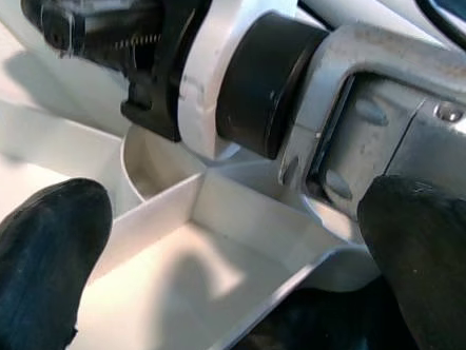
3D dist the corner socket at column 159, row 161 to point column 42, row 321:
0.139 m.
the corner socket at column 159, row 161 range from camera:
0.201 m.
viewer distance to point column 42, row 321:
0.065 m.
